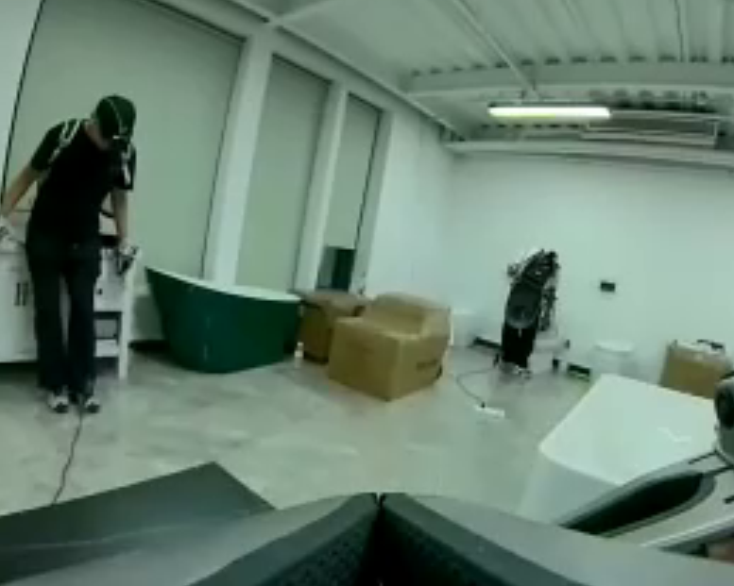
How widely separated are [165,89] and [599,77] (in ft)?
11.571

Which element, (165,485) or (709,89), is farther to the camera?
(709,89)

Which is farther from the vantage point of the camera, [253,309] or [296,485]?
[253,309]

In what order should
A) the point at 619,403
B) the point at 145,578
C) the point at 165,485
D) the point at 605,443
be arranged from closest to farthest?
1. the point at 145,578
2. the point at 165,485
3. the point at 605,443
4. the point at 619,403

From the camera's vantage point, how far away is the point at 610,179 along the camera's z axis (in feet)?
13.923

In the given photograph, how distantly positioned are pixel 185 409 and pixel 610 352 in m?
3.939

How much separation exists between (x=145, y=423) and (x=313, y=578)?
7.564 ft

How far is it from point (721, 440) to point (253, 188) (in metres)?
3.814

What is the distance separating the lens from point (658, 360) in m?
3.970

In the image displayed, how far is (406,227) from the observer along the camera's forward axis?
16.116 ft

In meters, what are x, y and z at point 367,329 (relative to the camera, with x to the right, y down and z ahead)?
(-0.001, 0.264, 3.053)

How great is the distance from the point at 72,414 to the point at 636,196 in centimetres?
518.1

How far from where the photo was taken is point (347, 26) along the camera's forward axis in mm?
3416

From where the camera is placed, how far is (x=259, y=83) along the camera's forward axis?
3.369 m

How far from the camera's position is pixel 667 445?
55.15 inches

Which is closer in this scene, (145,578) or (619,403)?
(145,578)

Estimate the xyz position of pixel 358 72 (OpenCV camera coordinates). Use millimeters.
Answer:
(-92, -2275, 4118)

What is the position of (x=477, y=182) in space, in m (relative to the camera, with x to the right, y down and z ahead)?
(1.354, -1.361, 5.077)

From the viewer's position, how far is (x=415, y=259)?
16.648ft

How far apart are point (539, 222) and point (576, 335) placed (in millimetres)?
1351

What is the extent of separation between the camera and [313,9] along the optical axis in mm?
2936

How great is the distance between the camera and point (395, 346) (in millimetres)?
2940

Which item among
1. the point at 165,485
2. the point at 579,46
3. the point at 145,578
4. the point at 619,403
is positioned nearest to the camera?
the point at 145,578
